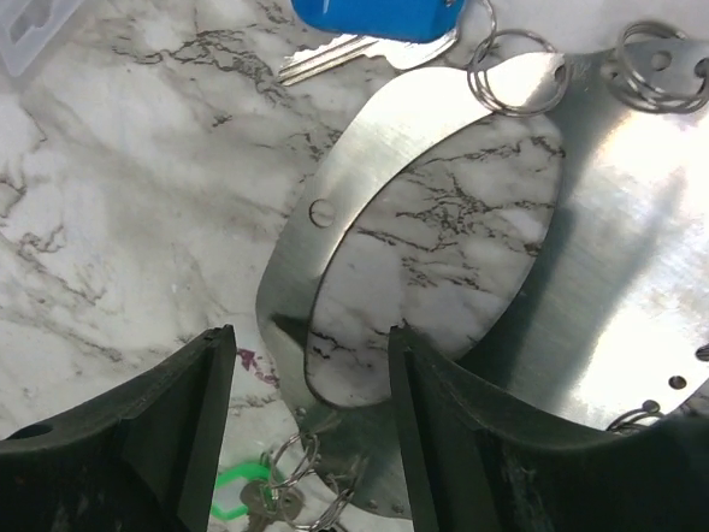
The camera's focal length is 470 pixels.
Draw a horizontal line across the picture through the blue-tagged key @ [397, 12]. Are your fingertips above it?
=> No.
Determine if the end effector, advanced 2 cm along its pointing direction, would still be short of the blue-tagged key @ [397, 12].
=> Yes.
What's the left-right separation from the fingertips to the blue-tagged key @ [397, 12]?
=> 2.4 cm right.
